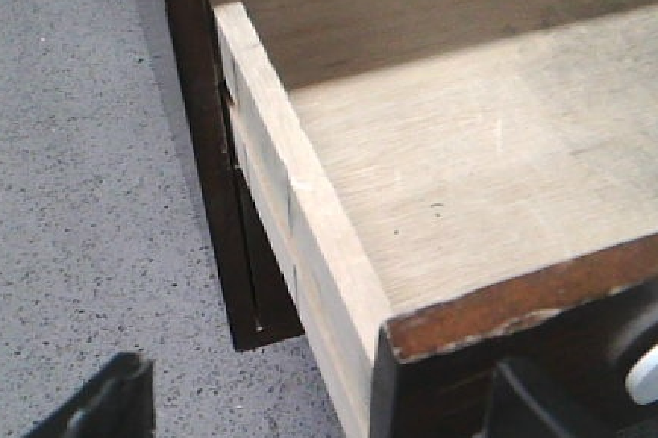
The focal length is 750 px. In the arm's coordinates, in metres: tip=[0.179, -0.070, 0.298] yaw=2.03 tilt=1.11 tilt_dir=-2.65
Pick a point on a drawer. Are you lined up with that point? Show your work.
Drawer: at (514, 105)
Going straight down, the gripper lands: below the image
Error right in the image: about 0.069 m
Error up in the image: about 0.159 m
Image right, in the arm's axes = (cos(yaw), sin(yaw)) = (cos(2.03), sin(2.03)) = (-0.443, 0.896)
Image up, in the arm's axes = (-sin(yaw), cos(yaw)) = (-0.896, -0.443)
Move = error right * image right + error up * image up = 0.069 * (-0.443, 0.896) + 0.159 * (-0.896, -0.443) = (-0.173, -0.009) m
New position = tip + move = (0.179, -0.070) + (-0.173, -0.009) = (0.006, -0.079) m
Distance to move = sqrt((-0.173)^2 + (-0.009)^2) = 0.173 m
Lined up (within 0.02 m)? 0.173 >= 0.02, so no
